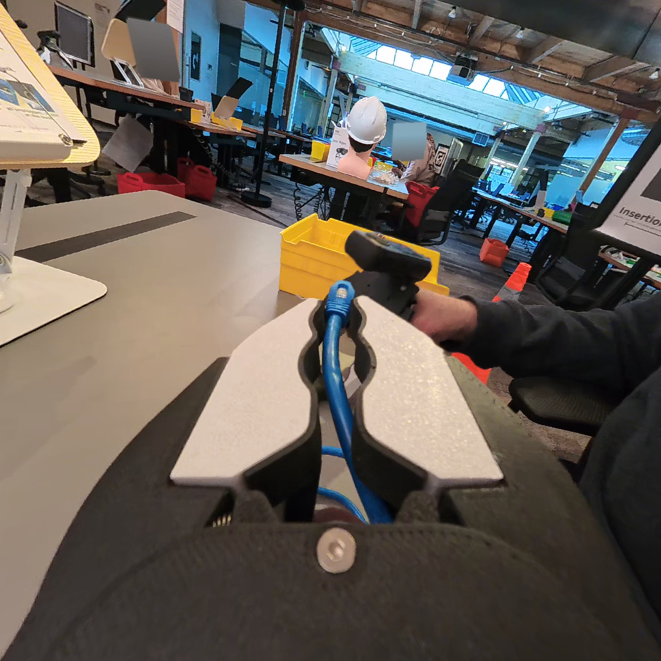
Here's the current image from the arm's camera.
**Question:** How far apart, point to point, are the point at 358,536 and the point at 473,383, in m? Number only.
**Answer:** 0.051

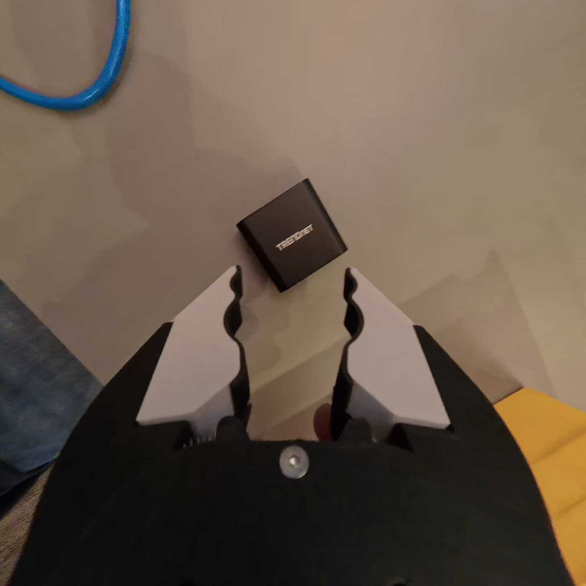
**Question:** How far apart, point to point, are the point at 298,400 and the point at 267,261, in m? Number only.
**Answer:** 0.115

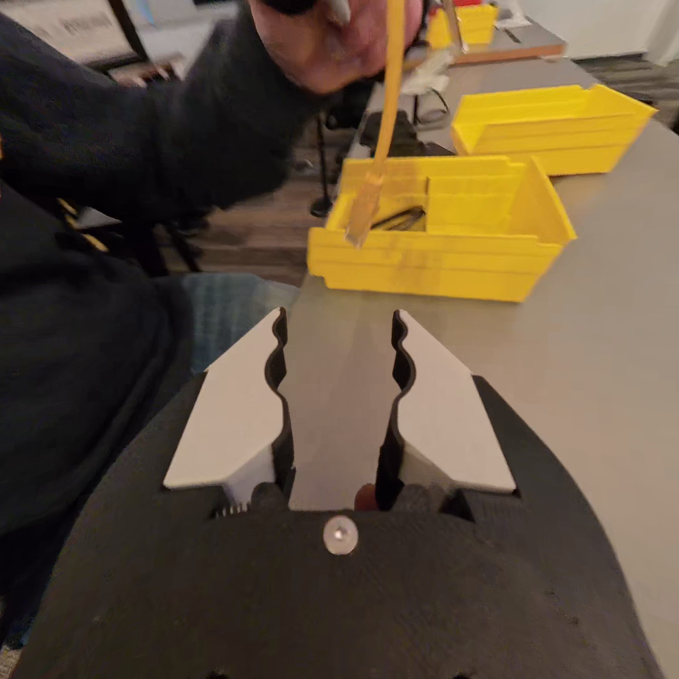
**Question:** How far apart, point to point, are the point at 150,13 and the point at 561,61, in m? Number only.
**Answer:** 4.997

